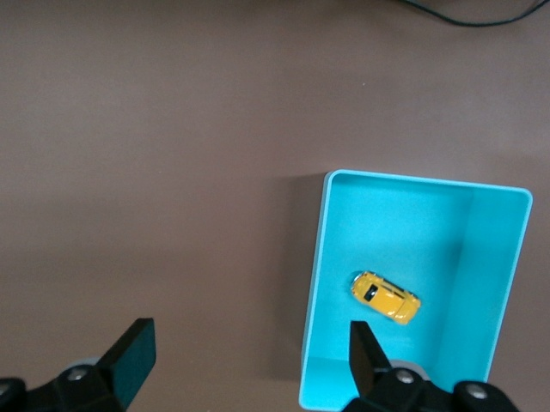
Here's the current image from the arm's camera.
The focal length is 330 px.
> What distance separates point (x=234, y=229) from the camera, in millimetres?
I'd say 499 millimetres.
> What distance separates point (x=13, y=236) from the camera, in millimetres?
I'd say 501 millimetres.
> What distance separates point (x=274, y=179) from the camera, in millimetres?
I'd say 486 millimetres.
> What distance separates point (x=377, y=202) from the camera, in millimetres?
I'd say 491 millimetres.
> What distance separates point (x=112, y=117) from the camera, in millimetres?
I'd say 471 millimetres.
